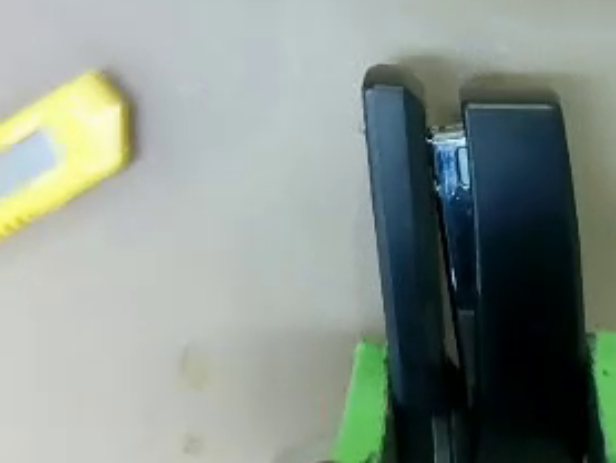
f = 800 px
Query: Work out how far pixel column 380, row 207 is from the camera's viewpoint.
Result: around 136 mm
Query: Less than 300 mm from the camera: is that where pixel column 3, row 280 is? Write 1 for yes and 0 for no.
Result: 1
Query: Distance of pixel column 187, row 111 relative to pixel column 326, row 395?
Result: around 73 mm
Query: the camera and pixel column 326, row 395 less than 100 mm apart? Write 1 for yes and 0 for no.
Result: 0
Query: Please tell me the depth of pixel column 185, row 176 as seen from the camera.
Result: around 180 mm
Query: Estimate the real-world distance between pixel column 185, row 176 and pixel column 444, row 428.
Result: around 80 mm
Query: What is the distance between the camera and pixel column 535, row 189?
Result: around 131 mm
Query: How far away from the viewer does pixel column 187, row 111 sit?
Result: around 175 mm
